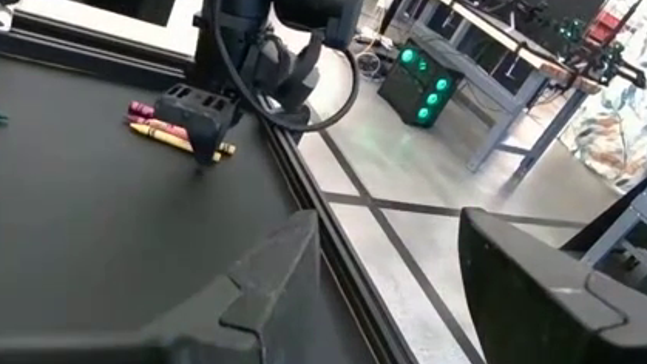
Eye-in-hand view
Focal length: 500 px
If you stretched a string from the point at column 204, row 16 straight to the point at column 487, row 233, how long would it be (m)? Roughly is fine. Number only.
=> 0.37
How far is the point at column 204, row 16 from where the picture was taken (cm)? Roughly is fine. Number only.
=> 41
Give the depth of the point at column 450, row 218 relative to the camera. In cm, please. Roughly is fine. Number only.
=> 263
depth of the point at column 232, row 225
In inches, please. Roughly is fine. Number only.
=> 18
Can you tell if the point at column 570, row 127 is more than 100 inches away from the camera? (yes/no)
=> Yes
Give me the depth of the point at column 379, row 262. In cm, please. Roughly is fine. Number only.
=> 202
